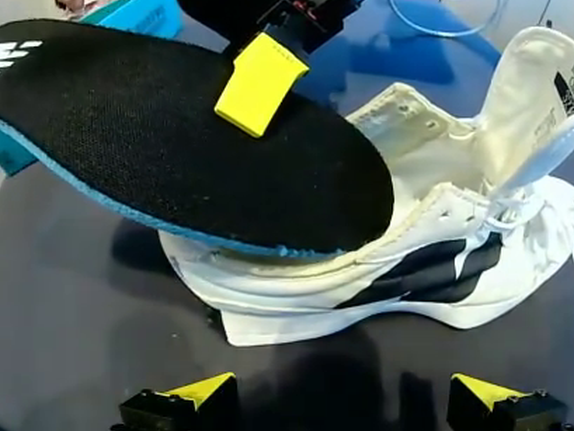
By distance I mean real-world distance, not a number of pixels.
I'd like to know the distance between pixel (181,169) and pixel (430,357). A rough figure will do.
7 in.
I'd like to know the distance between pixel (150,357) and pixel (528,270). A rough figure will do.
10 in.
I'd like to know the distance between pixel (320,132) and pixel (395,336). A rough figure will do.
5 in.
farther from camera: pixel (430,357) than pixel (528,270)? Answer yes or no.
Yes.
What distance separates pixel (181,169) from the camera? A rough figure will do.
3 in.
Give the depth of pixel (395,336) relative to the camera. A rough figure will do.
7 in.
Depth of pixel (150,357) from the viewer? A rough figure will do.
7 in.
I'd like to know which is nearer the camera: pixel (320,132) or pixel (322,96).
Pixel (320,132).
